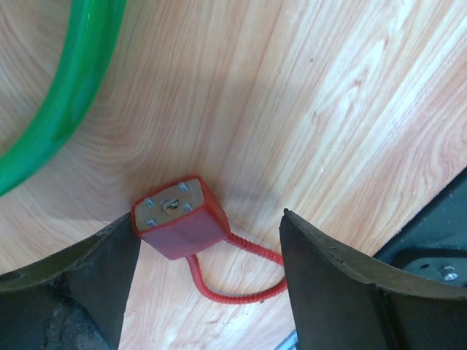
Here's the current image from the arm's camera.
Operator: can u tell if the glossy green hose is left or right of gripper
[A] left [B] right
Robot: A
